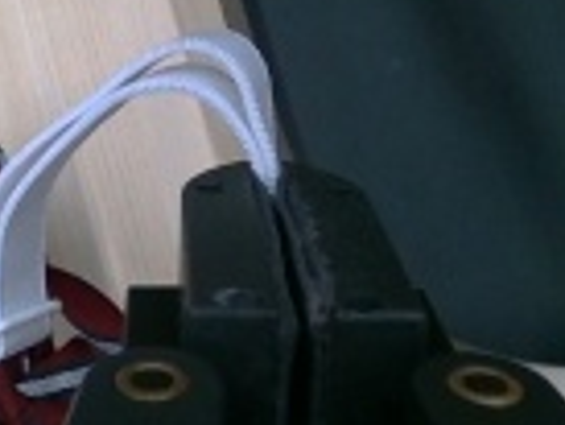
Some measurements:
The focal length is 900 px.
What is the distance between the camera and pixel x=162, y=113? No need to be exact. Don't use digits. Two hundred forty-six millimetres.
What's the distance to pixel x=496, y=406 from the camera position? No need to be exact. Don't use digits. Seventy millimetres.
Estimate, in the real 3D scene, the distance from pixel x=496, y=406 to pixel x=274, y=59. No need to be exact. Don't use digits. One hundred ninety-two millimetres.
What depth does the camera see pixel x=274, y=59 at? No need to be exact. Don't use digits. Two hundred fifty-two millimetres.
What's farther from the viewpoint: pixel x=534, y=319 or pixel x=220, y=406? Pixel x=534, y=319.
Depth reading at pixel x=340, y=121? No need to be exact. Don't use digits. Two hundred fifty-four millimetres.
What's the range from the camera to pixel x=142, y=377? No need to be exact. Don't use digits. Seventy-three millimetres.
